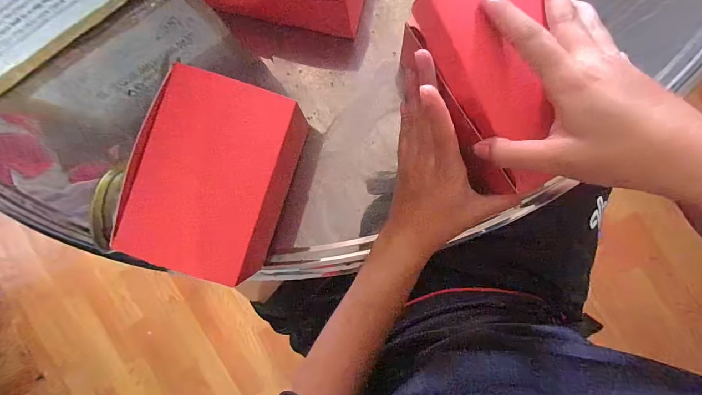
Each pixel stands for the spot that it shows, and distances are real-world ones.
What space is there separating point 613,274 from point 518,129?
1187 millimetres

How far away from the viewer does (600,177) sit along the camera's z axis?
0.18 meters

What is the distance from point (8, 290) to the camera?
49.77 inches

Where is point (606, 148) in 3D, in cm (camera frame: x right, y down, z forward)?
(13.9, -2.7, 17.7)

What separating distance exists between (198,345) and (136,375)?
11.27 inches

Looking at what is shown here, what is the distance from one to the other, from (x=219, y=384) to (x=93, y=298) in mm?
556

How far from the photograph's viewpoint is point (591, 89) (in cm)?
17.4

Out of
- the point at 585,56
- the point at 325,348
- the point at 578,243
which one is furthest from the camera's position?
the point at 578,243

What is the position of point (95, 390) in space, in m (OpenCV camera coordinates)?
(-0.944, 0.711, 1.194)

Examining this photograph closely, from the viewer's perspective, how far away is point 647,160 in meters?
0.17

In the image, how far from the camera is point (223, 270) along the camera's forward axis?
0.784 ft

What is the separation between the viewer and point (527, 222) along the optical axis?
1.390ft

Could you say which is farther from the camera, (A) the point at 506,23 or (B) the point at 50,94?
(B) the point at 50,94

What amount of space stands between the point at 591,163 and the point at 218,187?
245 millimetres

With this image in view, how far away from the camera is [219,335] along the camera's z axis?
1.18m

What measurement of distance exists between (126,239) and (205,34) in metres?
0.28

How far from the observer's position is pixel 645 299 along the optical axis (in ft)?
3.35

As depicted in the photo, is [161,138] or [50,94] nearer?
[161,138]

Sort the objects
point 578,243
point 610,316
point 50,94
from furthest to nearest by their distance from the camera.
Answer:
point 610,316 > point 578,243 > point 50,94

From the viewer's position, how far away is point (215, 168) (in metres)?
0.25

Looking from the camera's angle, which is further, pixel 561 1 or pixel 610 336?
pixel 610 336

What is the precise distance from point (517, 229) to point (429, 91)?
30.3cm

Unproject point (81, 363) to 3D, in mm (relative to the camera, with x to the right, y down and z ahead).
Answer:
(-979, 603, 1175)
